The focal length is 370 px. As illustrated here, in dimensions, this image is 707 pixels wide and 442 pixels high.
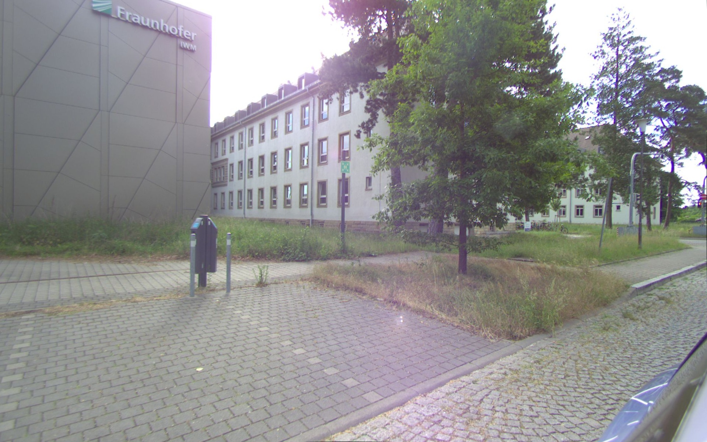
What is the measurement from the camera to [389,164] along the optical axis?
9.63 m

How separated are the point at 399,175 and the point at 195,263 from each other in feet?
62.0

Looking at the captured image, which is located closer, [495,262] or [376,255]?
[495,262]

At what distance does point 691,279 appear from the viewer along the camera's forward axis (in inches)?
377

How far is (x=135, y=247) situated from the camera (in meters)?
10.7

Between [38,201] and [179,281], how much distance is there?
30.9 feet

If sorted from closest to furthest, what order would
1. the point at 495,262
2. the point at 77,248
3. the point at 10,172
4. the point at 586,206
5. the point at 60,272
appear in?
the point at 60,272, the point at 495,262, the point at 77,248, the point at 10,172, the point at 586,206

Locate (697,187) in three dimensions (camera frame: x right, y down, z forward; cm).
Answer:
(3786, -308, 3966)

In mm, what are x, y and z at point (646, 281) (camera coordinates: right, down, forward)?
(6776, 1416, 8307)

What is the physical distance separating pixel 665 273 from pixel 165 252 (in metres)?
13.8

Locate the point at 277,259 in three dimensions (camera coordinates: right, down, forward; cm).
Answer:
(-216, 123, 1098)

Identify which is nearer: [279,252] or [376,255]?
[279,252]

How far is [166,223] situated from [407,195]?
10.1 metres

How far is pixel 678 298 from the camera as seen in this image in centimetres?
715

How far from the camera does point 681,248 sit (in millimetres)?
17426

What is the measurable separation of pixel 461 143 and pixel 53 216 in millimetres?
14350

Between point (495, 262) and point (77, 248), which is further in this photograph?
point (77, 248)

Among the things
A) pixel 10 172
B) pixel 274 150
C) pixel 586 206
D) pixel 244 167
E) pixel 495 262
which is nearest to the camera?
pixel 495 262

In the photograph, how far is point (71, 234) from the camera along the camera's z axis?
11.2 m

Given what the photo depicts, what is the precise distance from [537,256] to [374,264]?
18.1 feet

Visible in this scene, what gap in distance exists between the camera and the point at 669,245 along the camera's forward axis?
17202 mm

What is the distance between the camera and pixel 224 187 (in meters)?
48.6

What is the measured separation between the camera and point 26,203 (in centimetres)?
1289
